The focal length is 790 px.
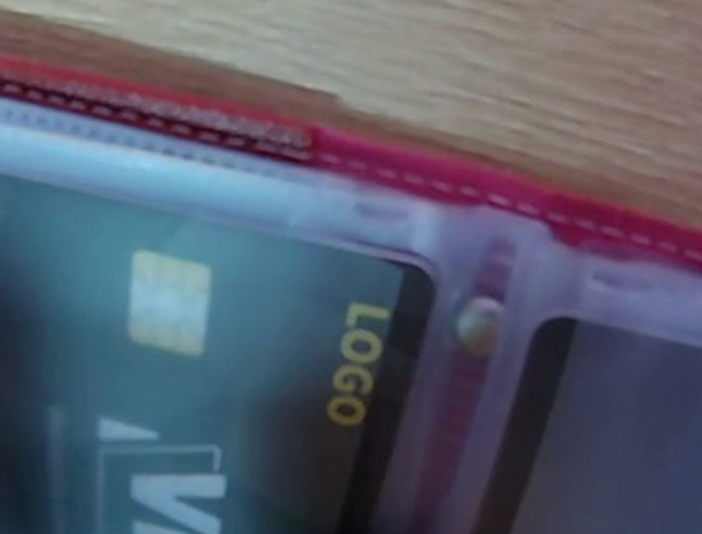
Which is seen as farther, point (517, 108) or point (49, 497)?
point (49, 497)

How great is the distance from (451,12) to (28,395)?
0.065 meters

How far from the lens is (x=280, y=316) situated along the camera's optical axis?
78 millimetres

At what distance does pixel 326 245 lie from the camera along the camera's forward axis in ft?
0.246

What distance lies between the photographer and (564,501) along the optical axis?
0.261 ft

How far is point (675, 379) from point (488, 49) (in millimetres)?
37

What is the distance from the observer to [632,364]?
7.3 centimetres

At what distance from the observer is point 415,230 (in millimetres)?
73

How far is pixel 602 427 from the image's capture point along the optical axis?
7.6 cm

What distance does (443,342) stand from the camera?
77 mm

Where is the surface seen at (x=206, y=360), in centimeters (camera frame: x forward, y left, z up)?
(8.2, 1.5, -1.0)

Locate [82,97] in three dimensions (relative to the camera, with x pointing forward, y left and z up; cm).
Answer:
(7.7, 2.8, 1.7)

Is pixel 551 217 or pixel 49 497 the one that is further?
pixel 49 497

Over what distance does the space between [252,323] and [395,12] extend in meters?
0.034

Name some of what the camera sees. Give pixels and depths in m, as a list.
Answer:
- dark card [182,390]: 0.083 m

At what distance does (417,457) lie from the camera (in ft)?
0.268

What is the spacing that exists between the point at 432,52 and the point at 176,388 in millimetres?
44
